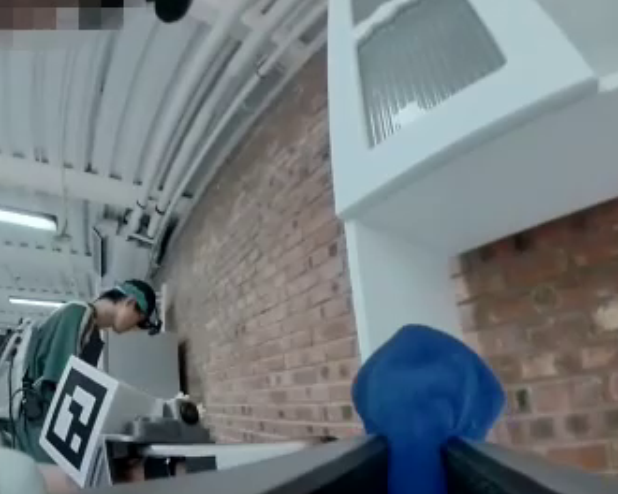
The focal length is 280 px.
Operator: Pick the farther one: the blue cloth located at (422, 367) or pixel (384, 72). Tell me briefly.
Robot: The farther one is pixel (384, 72).
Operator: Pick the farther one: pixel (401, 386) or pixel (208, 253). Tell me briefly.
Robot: The farther one is pixel (208, 253).
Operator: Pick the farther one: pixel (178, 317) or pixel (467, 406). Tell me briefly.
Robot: The farther one is pixel (178, 317).
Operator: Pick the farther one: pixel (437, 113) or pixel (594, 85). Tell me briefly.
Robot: The farther one is pixel (437, 113).
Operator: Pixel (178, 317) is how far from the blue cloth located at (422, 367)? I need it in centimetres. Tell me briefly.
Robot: Somewhere around 260.1 centimetres.
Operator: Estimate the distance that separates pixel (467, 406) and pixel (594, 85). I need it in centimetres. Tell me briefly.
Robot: 26.3 centimetres or so.
